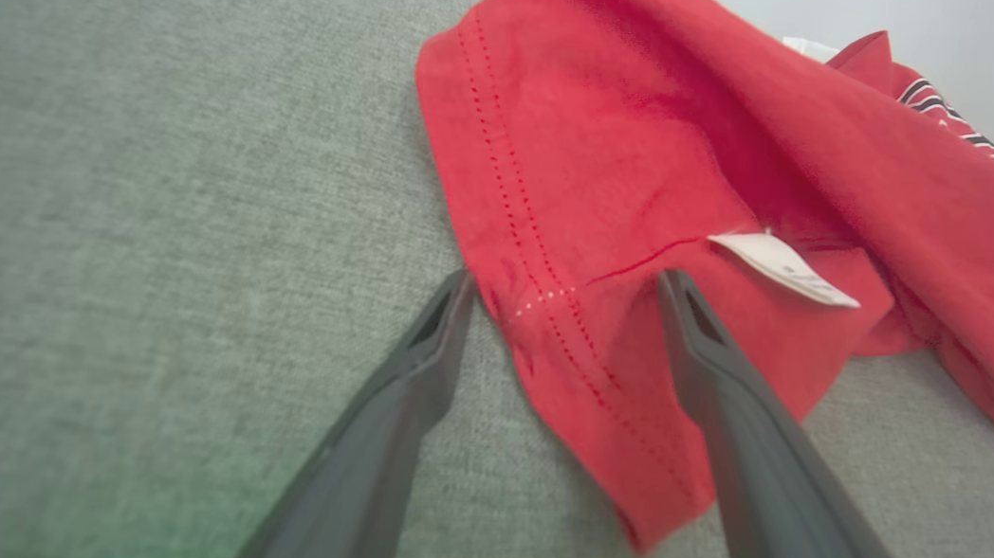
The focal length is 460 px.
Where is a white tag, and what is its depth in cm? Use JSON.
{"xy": [760, 248], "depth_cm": 11.8}
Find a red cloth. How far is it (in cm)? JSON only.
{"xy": [641, 132], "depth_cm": 12.8}
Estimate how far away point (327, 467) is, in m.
0.063
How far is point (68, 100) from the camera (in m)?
0.087
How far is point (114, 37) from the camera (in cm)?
9.9
